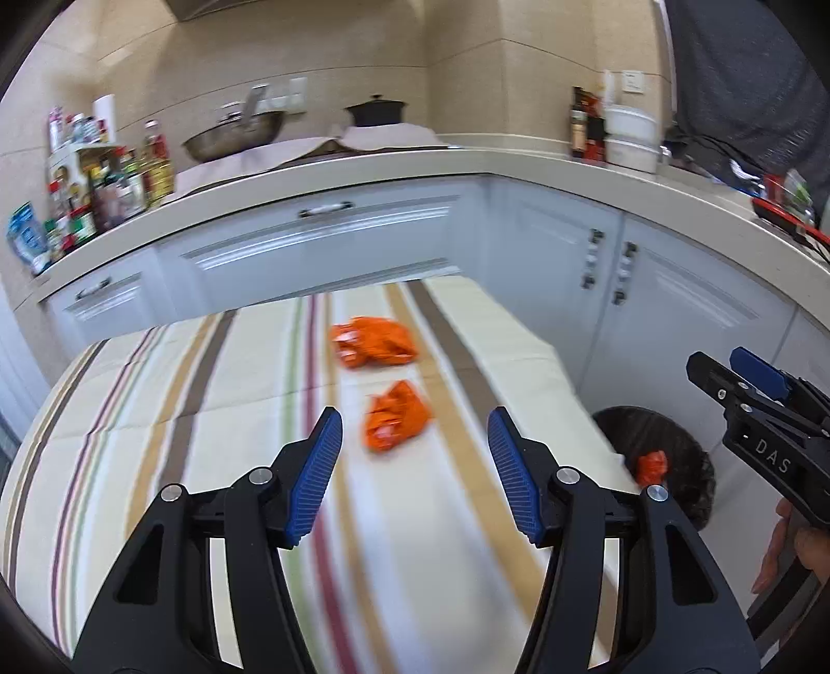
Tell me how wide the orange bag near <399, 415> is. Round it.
5 cm.
